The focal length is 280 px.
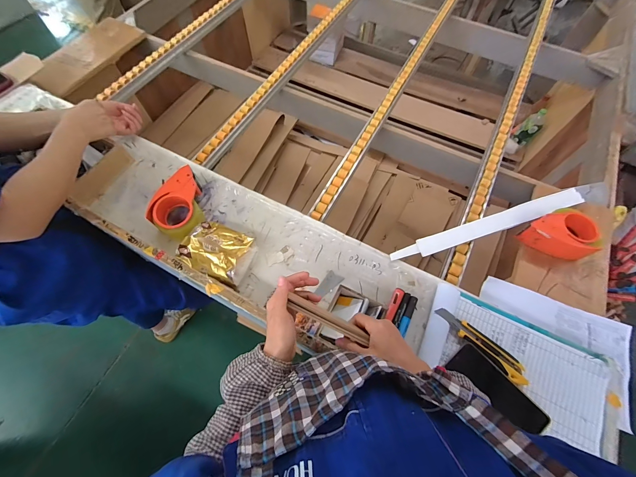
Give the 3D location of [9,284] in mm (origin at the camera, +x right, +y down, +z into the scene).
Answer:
(-584, 87, 522)

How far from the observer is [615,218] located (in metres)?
0.694

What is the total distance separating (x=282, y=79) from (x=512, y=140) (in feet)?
4.195

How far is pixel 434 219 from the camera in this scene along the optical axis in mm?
1262

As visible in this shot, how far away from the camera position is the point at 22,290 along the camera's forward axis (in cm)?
53.8

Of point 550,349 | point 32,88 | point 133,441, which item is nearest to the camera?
point 550,349

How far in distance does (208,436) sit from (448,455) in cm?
28.6

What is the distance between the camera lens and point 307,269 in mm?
593

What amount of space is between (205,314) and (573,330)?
4.666ft

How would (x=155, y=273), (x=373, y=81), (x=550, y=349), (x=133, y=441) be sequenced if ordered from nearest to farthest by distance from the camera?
(x=550, y=349) < (x=155, y=273) < (x=133, y=441) < (x=373, y=81)

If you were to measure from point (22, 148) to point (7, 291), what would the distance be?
362mm

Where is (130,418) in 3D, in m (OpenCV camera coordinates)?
(-0.836, 0.802, 1.226)

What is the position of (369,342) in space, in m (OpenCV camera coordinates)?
(0.075, 0.153, 0.405)

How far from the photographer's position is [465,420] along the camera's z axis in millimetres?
241

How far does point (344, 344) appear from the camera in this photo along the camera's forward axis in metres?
0.416

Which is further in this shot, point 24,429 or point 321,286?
point 24,429

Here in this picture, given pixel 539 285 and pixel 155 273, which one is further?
pixel 155 273

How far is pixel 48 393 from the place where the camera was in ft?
4.269

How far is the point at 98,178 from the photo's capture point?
2.180 feet

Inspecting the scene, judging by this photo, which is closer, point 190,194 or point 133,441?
point 190,194

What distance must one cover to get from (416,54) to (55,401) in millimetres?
2103

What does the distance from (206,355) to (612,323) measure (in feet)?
4.820

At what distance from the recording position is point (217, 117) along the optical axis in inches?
54.64
